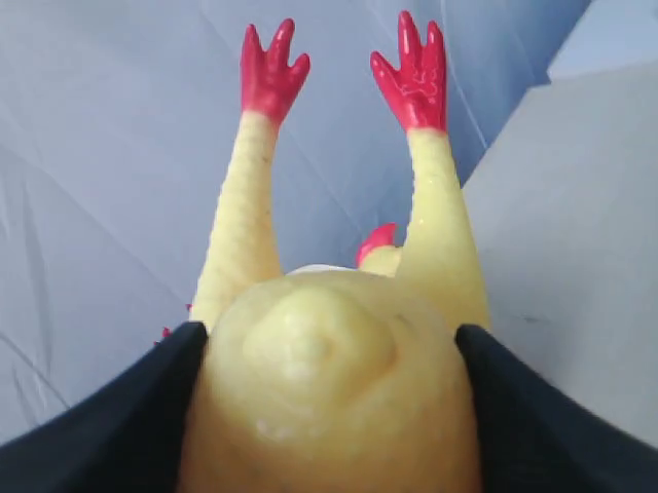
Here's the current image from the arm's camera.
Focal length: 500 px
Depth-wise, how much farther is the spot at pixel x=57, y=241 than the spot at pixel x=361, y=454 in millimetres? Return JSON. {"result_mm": 428}
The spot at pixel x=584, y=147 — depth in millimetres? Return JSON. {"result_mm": 640}
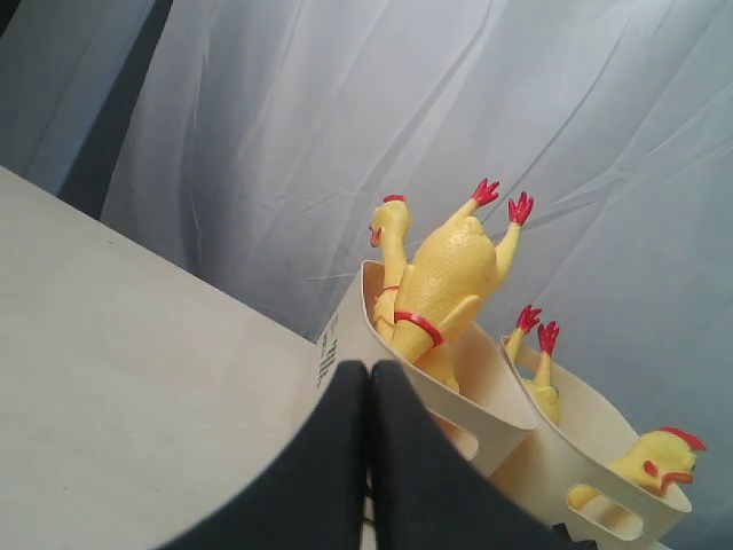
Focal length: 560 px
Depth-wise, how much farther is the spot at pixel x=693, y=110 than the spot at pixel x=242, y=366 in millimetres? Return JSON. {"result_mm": 202}
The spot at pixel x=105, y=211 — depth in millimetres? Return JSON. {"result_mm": 982}
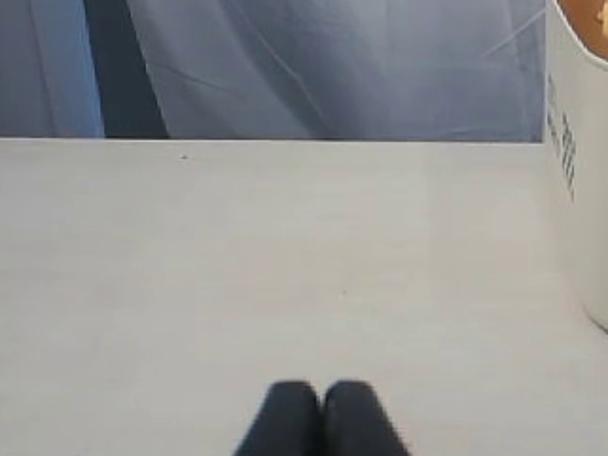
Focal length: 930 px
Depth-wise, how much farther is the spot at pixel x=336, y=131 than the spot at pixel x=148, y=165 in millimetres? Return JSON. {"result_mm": 263}
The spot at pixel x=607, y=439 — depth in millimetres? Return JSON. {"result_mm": 408}
